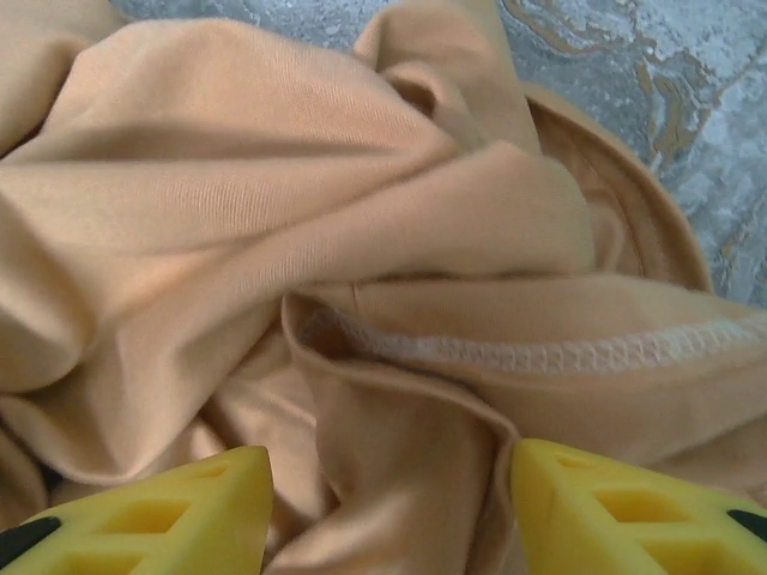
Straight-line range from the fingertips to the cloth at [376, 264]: 1.7 inches.
